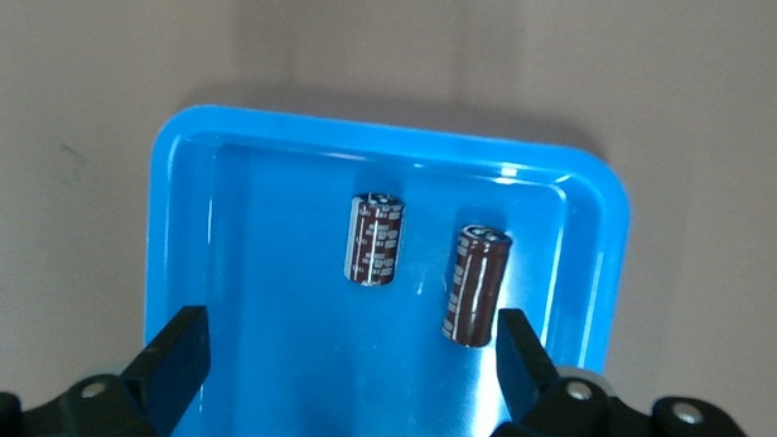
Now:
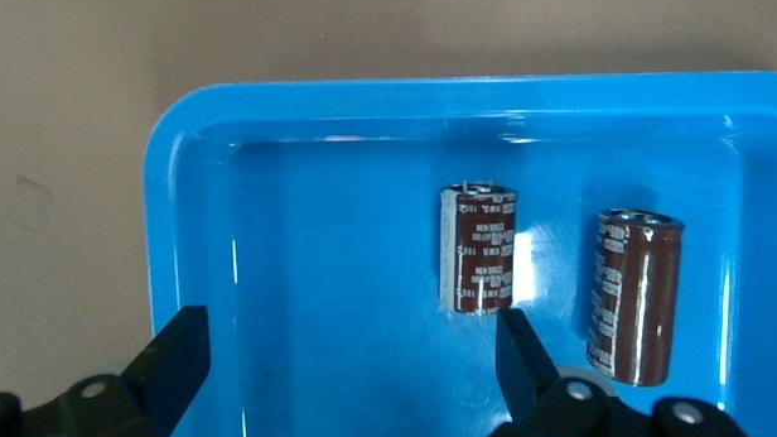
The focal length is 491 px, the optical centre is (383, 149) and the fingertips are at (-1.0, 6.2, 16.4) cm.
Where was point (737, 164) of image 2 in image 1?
[564, 205]
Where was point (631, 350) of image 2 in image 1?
[467, 322]
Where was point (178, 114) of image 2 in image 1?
[178, 121]
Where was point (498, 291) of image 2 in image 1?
[380, 270]
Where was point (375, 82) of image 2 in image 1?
[314, 119]
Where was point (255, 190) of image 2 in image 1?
[230, 177]
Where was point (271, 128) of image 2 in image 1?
[244, 138]
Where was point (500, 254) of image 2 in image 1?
[384, 246]
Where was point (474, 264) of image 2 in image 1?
[365, 250]
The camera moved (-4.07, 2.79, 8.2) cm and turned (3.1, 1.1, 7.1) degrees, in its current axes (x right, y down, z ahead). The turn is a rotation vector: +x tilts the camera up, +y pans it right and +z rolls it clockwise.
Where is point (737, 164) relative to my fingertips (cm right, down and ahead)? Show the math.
Match in image 1: (564, 205)
Lens distortion: small
Corrected for the turn = (564, 205) rotated by (-3.1, -1.1, -7.1) degrees = (562, 209)
Parallax in x = 562 − 737 = -175 px
Pixels from centre = 562 − 383 = 179 px
Depth = (focal length × move right − pixels from centre × move ahead) ÷ parallax = (491 × (-4.07) − 179 × 8.2) ÷ (-175) = (-1998.37 − 1467.8) ÷ (-175) = -3466.17 ÷ (-175) = 19.8 cm
Right of the camera ≈ 14.5 cm
Down from the camera ≈ 0.6 cm
Offset = (right, down, depth) − fingertips = (14.5, 0.6, 19.8) − (-1.0, 6.2, 16.4) = (15.5, -5.6, 3.4) cm
Would closing now pinch that exact spot? no
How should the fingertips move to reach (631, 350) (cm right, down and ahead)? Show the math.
Match in image 1: (467, 322)
Lens distortion: small
Corrected for the turn = (467, 322) rotated by (-3.1, -1.1, -7.1) degrees = (482, 340)
Parallax in x = 482 − 631 = -149 px
Pixels from centre = 482 − 383 = 99 px
Depth = (focal length × move right − pixels from centre × move ahead) ÷ parallax = (491 × (-4.07) − 99 × 8.2) ÷ (-149) = (-1998.37 − 811.8) ÷ (-149) = -2810.17 ÷ (-149) = 18.9 cm
Right of the camera ≈ 9.7 cm
Down from the camera ≈ 7.8 cm
Offset = (right, down, depth) − fingertips = (9.7, 7.8, 18.9) − (-1.0, 6.2, 16.4) = (10.7, 1.6, 2.5) cm
Would closing now pinch that exact spot? no
